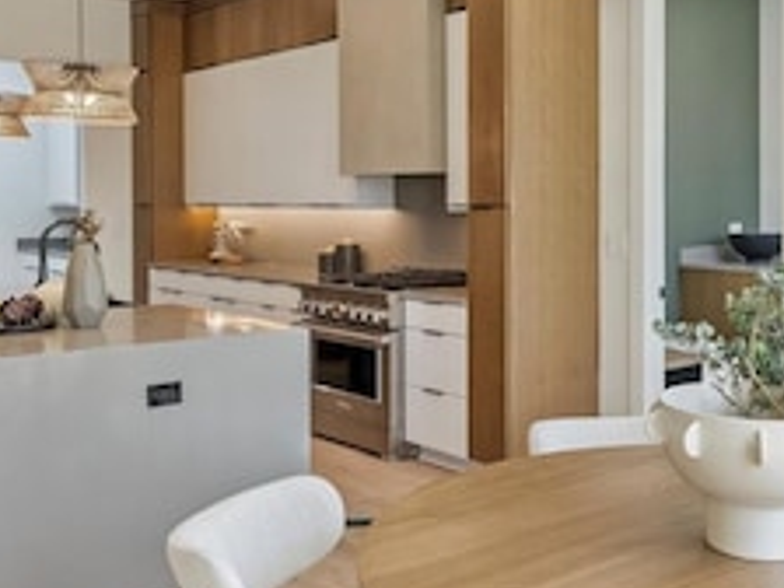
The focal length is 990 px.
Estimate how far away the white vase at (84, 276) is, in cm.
387.5
